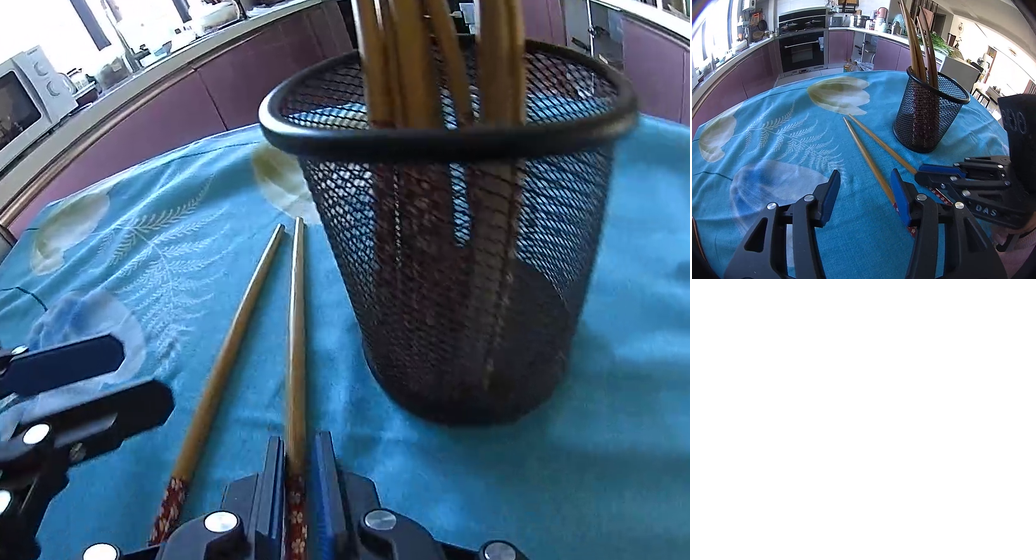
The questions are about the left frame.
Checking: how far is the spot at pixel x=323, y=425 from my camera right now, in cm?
The camera is 12.8 centimeters from the spot at pixel x=323, y=425.

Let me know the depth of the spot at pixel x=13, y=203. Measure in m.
The camera is 0.495 meters from the spot at pixel x=13, y=203.

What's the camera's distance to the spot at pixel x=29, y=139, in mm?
Estimated at 661 millimeters.

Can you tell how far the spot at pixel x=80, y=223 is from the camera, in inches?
13.1 inches from the camera.

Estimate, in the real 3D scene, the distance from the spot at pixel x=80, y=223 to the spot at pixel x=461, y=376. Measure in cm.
About 38.8 centimeters.

